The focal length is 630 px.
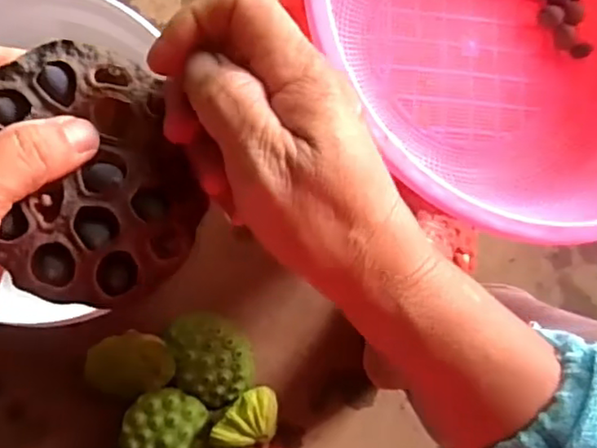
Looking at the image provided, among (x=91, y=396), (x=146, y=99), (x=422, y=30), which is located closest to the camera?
(x=146, y=99)

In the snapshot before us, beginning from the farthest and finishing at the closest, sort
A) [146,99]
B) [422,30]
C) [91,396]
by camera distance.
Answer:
[91,396], [422,30], [146,99]

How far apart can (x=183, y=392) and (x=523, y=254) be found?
0.456 meters

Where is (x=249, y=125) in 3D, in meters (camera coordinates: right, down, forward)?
(-0.018, -0.035, 0.218)

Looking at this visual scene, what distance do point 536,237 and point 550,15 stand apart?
224mm

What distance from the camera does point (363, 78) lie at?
0.503 m

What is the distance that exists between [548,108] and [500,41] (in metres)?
0.069

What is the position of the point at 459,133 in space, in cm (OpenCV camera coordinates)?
(13.0, -7.5, 52.5)

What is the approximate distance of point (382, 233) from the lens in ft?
0.765

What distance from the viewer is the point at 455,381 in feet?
0.783

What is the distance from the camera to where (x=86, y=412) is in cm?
71.7

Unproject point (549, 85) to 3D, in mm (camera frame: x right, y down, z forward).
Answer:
(210, -118, 547)

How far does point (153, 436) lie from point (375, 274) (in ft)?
1.711

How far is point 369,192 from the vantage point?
22.8 centimetres

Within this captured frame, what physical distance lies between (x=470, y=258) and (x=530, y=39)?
289 mm

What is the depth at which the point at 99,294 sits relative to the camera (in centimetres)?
25.7

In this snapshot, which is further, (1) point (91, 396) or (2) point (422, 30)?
(1) point (91, 396)

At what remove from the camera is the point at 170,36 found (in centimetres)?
23.9

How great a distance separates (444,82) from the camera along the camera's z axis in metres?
0.522

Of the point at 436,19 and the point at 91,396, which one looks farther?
the point at 91,396

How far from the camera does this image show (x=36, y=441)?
704 mm

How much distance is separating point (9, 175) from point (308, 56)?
0.387 ft
